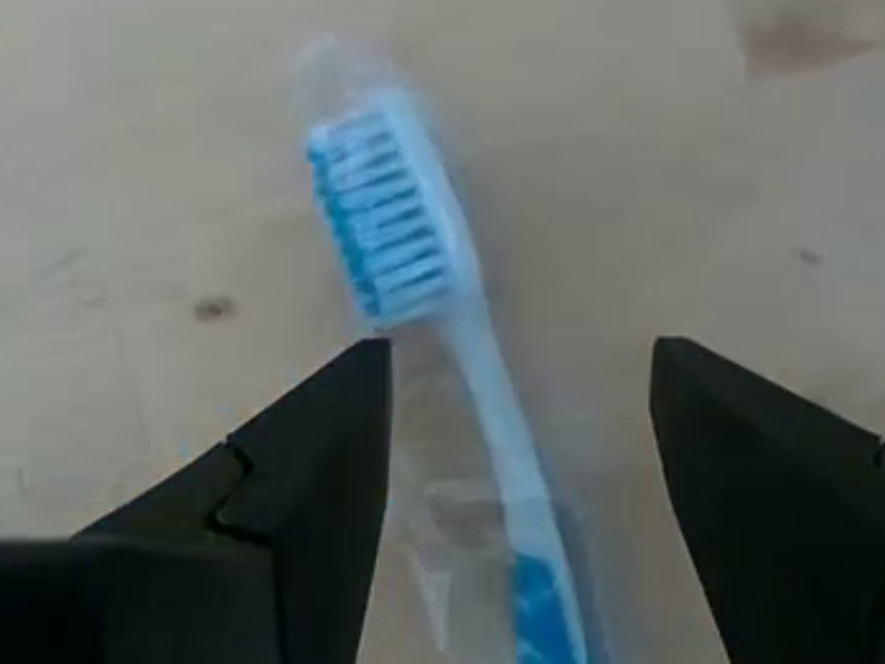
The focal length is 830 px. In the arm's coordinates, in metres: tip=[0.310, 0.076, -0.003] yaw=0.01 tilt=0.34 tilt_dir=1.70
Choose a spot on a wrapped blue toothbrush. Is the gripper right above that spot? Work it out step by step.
Wrapped blue toothbrush: pixel (476, 347)
Where the gripper would land: (515, 357)
Offset right in the picture ≈ -0.006 m
Offset up in the picture ≈ 0.001 m
Picture right, in the arm's axes = (cos(yaw), sin(yaw)) = (cos(0.01), sin(0.01)) = (1.000, 0.010)
Picture up, in the arm's axes = (-sin(yaw), cos(yaw)) = (-0.010, 1.000)
Move = offset right · picture right + offset up · picture up = -0.006 · (1.000, 0.010) + 0.001 · (-0.010, 1.000) = (-0.006, 0.001) m
Target = tip + move = (0.310, 0.076) + (-0.006, 0.001) = (0.304, 0.077) m
Length of the move = √((-0.006)² + 0.001²) = 0.006 m
Lined up (within 0.02 m)? 0.006 < 0.02, so yes
